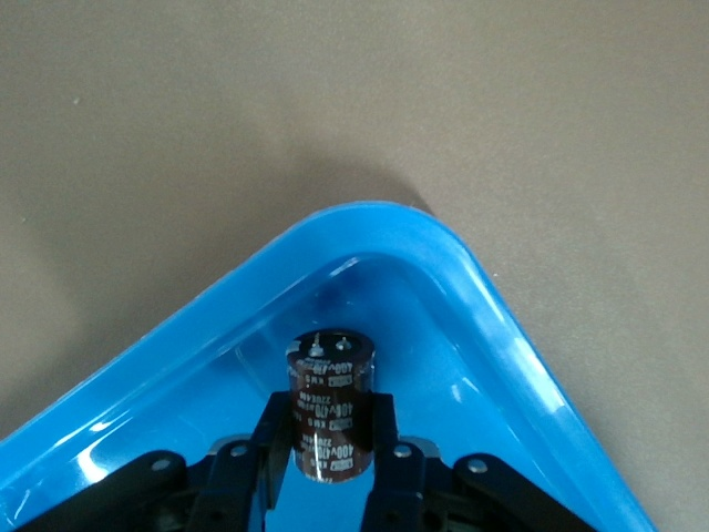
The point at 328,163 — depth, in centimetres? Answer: 14.6 cm
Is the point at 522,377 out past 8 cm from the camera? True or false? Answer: true
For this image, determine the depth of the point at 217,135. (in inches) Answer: 5.7 in
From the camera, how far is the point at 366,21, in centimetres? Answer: 13.3 cm
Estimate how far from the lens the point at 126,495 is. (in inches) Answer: 3.8 in
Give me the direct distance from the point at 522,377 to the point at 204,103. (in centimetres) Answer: 13.4 cm
